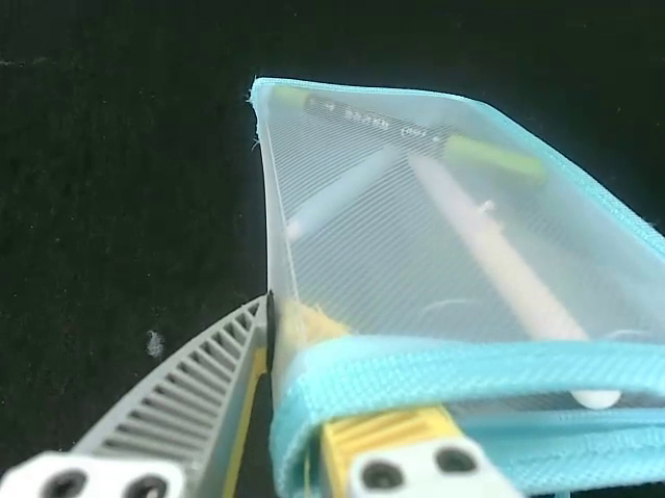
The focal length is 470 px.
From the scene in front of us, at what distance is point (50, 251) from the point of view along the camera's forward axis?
0.241 metres

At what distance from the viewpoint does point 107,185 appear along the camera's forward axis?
0.254m

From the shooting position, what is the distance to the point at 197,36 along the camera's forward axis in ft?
0.941

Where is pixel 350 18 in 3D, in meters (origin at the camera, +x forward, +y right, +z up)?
(0.301, 0.011, 0.147)

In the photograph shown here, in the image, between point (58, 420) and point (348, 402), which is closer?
point (348, 402)

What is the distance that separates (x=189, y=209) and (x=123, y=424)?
18.5 cm

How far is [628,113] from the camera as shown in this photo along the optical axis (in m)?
0.298

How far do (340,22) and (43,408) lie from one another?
271 millimetres

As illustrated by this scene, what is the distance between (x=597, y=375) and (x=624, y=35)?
0.306 metres

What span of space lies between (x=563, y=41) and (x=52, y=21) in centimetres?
32.1

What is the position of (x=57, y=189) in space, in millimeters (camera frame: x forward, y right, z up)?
(251, -147, 32)

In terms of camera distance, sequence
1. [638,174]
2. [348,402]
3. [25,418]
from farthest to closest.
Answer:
[638,174] > [25,418] > [348,402]

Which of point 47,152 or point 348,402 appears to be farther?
point 47,152

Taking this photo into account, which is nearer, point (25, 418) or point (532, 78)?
point (25, 418)

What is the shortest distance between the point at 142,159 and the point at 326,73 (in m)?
0.120

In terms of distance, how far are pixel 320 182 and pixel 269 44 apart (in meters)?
0.114

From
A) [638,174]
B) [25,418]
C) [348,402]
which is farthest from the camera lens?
[638,174]

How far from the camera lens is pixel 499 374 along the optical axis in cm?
9.5

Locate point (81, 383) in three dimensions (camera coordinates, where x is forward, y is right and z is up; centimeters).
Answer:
(22.5, -11.9, -6.4)

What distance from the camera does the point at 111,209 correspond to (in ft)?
0.822

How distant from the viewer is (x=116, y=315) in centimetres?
23.5

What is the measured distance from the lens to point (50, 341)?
9.00 inches

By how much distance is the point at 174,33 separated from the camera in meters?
0.286
